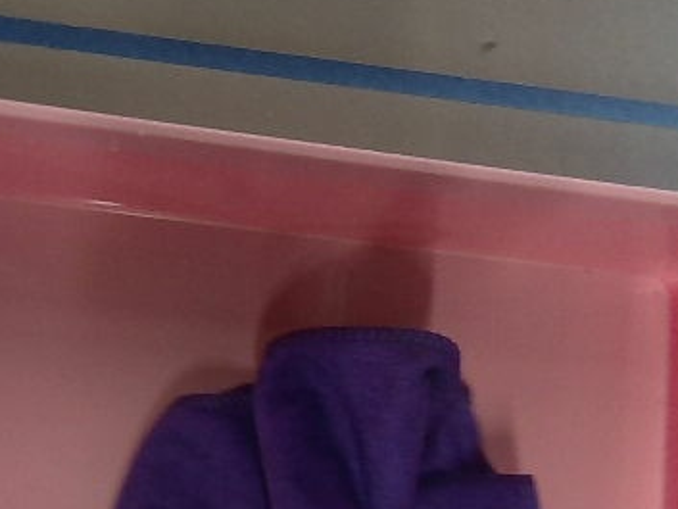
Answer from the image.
Identify whichever of the point at (302, 494) and the point at (402, 116) lies farther from the camera. -> point at (402, 116)
Is it the point at (546, 187) or the point at (139, 216) that's closer to the camera? -> point at (546, 187)
The point at (496, 271) is how far from the camera, in m? -> 0.362
